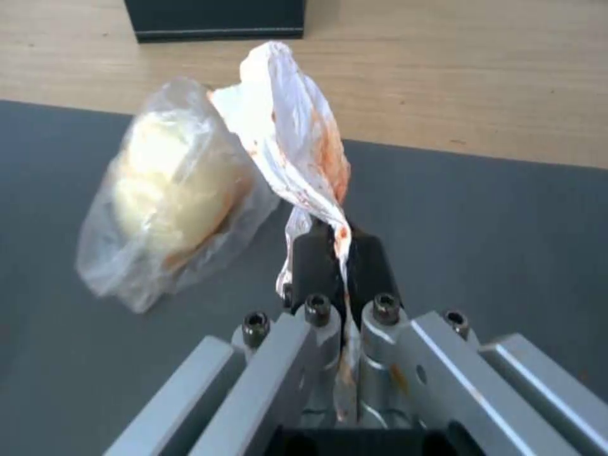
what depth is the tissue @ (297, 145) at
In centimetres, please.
The tissue @ (297, 145) appears at a camera distance of 11.7 centimetres.
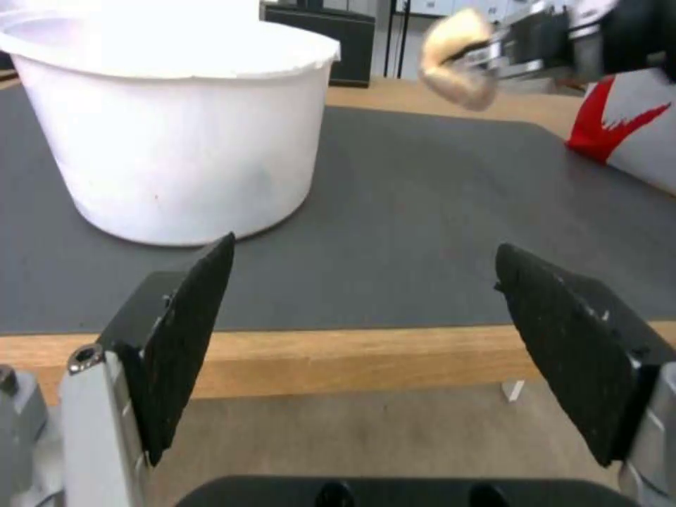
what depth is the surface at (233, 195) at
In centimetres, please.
The surface at (233, 195) appears at a camera distance of 22.2 centimetres.
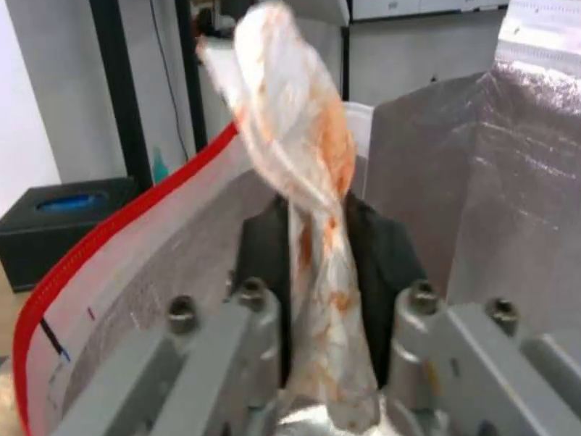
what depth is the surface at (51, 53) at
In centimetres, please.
The surface at (51, 53) appears at a camera distance of 67.8 centimetres.
